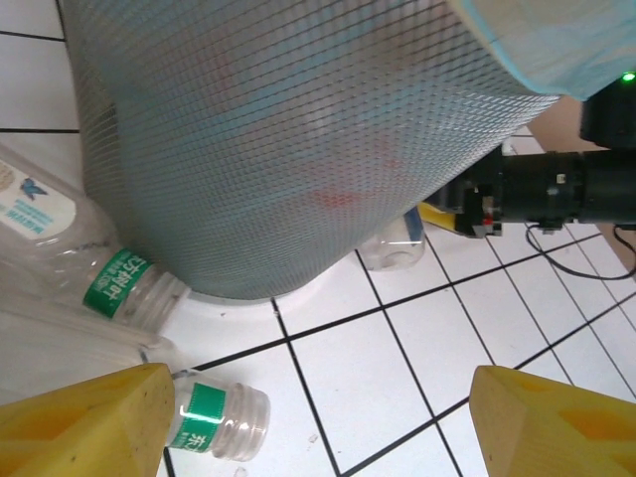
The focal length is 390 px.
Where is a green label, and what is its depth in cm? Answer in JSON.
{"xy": [115, 280], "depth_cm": 21.6}
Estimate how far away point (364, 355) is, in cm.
32.0
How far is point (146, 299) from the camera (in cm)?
22.0
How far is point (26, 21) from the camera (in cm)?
32.7
